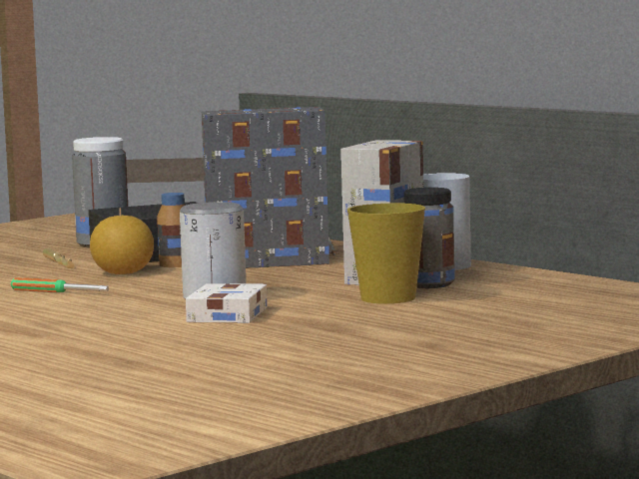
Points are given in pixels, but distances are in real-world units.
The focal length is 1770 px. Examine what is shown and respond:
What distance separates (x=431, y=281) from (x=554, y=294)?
148 mm

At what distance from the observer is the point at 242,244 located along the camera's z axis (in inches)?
80.46

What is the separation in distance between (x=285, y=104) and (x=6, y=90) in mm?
1732

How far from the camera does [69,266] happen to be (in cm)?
230.6

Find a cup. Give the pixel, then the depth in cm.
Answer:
(386, 249), 199.1 cm

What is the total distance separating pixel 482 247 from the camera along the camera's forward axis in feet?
8.767

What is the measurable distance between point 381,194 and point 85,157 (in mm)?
534

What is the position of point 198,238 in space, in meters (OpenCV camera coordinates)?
(-0.138, -0.002, 2.022)

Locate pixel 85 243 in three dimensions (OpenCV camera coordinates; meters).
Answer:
(-0.326, 0.006, 2.470)

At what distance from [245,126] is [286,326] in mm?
422

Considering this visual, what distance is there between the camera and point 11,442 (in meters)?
1.466

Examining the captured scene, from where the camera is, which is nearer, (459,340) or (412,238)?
(459,340)

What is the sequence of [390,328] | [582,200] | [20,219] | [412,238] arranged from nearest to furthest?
[390,328] → [412,238] → [582,200] → [20,219]

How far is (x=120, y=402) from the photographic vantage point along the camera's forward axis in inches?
62.59

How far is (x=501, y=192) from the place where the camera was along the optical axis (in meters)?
2.629

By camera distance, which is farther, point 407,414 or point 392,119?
point 392,119

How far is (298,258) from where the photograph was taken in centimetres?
227.7

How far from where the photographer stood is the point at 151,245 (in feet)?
7.353
